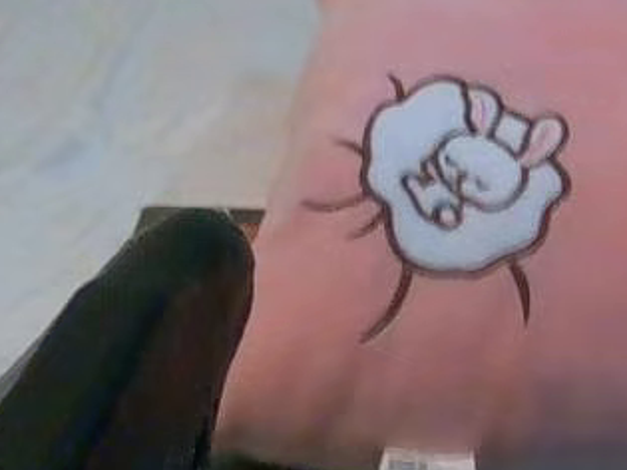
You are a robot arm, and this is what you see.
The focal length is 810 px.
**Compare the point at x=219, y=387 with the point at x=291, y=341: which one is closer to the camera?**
the point at x=219, y=387

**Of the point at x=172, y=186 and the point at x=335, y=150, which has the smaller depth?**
the point at x=335, y=150

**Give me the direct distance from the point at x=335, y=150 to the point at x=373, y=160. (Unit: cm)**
approx. 1.5 cm

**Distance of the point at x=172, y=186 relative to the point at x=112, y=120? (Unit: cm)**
approx. 10.0 cm

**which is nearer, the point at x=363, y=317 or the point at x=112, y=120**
the point at x=363, y=317

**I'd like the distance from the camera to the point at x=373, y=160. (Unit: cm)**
approx. 28.1 cm

